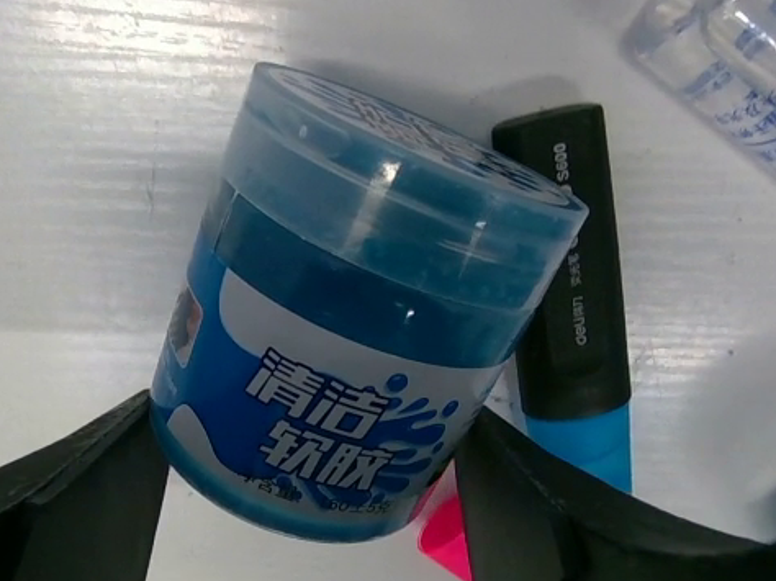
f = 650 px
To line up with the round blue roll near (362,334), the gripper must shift right.
